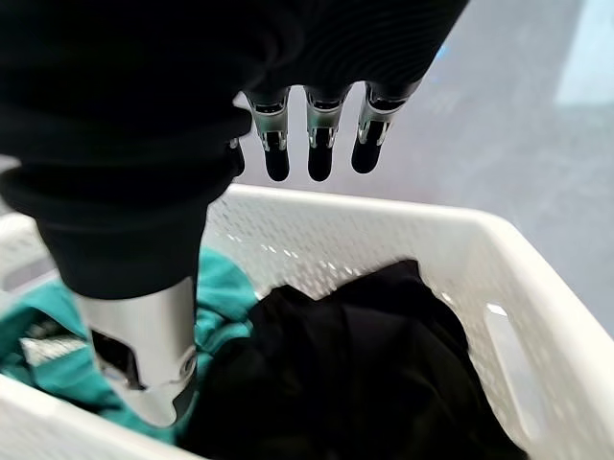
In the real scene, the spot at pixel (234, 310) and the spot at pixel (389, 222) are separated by 17.0 cm, point to point.
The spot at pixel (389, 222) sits 30.1 cm from the camera.
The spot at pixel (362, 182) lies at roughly 43.4 cm from the camera.
